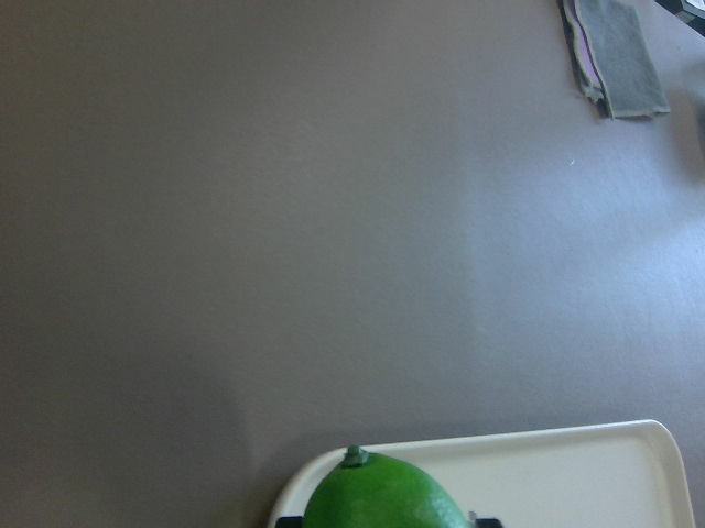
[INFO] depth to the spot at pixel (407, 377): 27 centimetres
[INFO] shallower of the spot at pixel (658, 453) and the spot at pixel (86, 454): The spot at pixel (86, 454)
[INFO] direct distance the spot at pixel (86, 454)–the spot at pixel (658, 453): 38 centimetres
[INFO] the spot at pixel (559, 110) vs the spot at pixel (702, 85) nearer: The spot at pixel (559, 110)
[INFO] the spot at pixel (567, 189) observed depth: 40 centimetres
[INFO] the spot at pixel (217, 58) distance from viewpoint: 25 centimetres
